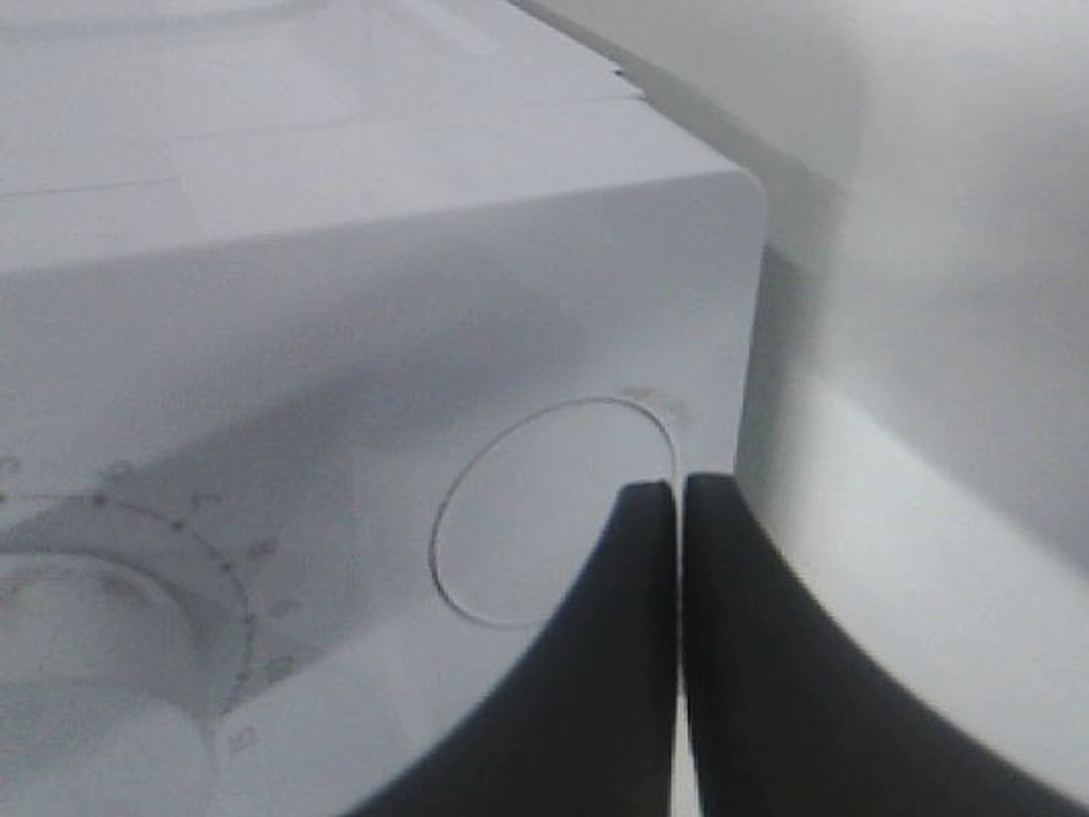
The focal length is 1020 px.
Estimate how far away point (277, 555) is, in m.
0.114
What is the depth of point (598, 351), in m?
0.126
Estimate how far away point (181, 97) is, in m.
0.130
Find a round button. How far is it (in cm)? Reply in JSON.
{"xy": [537, 521], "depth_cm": 13.2}
